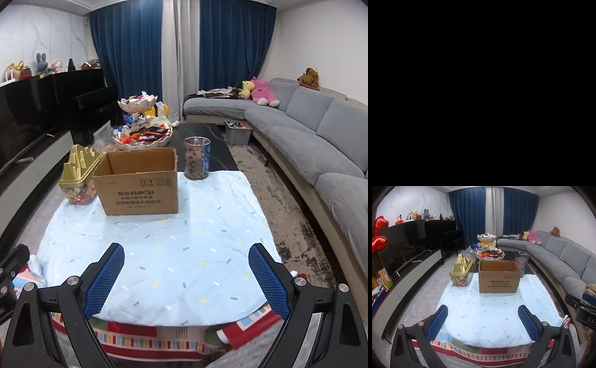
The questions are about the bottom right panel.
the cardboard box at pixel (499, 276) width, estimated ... 0.235 m
